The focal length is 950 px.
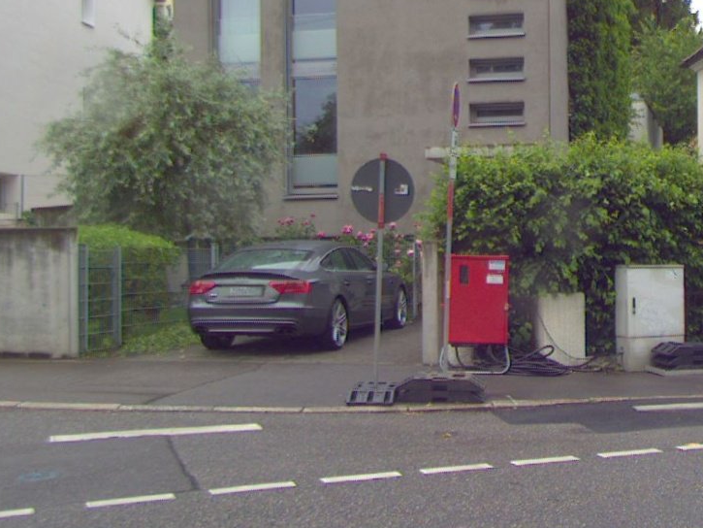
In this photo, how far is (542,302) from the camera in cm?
1097

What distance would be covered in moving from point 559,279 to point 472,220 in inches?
48.5

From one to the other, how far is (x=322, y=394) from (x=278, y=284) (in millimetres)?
3313

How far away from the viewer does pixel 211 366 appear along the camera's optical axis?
11048 millimetres

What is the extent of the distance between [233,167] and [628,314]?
8132 mm

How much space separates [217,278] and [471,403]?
4.71m

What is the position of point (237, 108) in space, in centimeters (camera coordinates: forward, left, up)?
(1577, 171, 236)

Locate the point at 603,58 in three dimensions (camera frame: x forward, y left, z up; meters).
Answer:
(21.75, -5.85, 4.65)

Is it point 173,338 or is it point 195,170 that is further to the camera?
point 195,170

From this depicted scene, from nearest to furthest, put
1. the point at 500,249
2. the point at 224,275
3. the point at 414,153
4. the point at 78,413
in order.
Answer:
the point at 78,413 < the point at 500,249 < the point at 224,275 < the point at 414,153

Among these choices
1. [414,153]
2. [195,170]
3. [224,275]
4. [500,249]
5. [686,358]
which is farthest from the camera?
[414,153]

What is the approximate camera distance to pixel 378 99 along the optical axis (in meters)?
19.2

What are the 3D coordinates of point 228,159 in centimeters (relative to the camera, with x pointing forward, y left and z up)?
(1602, 187, 160)

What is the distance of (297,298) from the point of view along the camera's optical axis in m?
12.4

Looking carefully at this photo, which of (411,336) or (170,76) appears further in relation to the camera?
(170,76)

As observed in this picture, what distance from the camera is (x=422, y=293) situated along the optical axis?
1137 cm

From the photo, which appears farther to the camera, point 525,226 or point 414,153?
point 414,153

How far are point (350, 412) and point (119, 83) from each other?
337 inches

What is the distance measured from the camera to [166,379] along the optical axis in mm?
10276

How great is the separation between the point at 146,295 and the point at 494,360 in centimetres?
765

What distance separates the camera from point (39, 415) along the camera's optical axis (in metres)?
8.45

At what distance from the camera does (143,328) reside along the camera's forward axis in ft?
45.8

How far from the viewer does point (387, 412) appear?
28.4 feet
